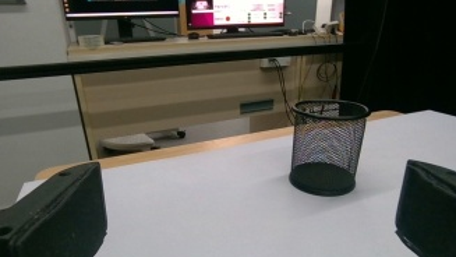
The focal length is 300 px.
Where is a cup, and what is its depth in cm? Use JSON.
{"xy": [329, 120], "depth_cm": 32.3}
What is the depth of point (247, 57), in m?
1.234
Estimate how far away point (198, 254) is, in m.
0.275
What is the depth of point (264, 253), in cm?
27.3
